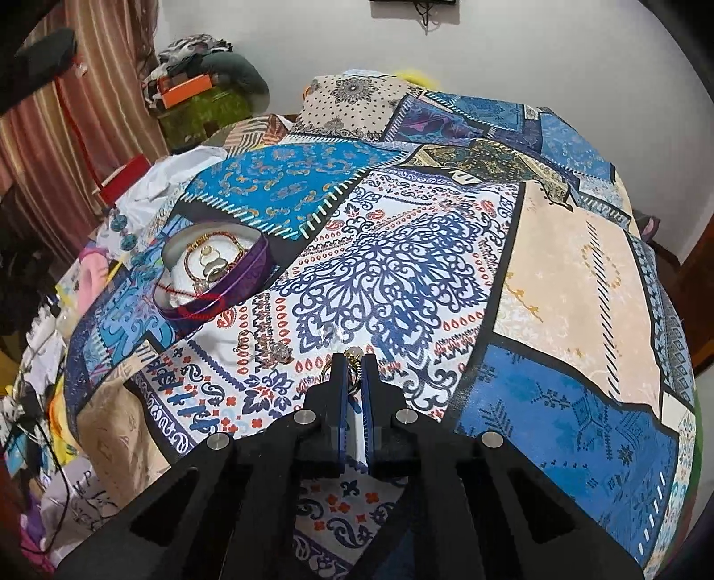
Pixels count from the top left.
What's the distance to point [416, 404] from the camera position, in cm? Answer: 11.0 centimetres
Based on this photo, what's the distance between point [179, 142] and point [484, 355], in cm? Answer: 186.7 centimetres
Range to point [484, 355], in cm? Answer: 12.0 centimetres
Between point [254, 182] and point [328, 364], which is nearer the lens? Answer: point [328, 364]
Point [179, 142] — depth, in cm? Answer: 127.1 centimetres
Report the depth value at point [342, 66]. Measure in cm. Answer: 108.2 centimetres
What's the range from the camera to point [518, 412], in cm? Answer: 9.8 centimetres
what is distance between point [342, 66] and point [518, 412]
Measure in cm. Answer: 159.9 centimetres
